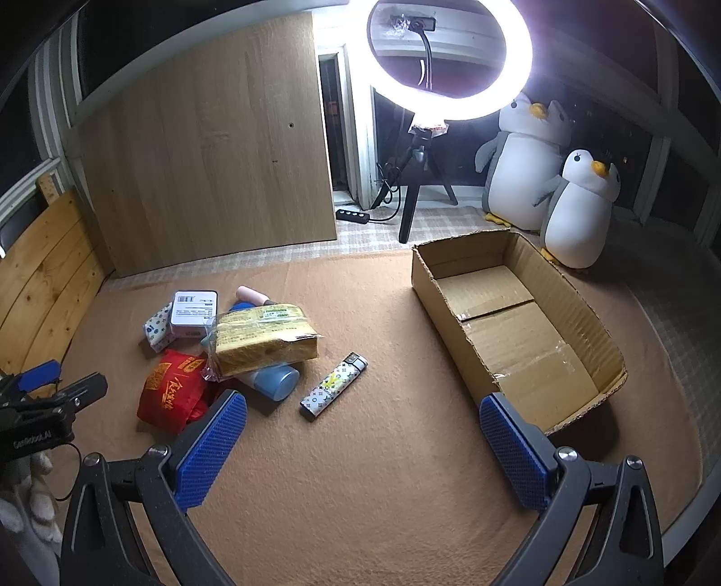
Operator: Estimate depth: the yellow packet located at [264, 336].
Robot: approximately 26.6 centimeters
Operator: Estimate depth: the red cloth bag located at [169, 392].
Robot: approximately 23.8 centimeters
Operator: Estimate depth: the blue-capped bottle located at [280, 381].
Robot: approximately 26.5 centimeters
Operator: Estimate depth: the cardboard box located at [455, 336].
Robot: approximately 26.7 centimeters
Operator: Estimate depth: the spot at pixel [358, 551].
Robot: approximately 17.5 centimeters
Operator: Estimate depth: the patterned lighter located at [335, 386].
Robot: approximately 27.8 centimeters
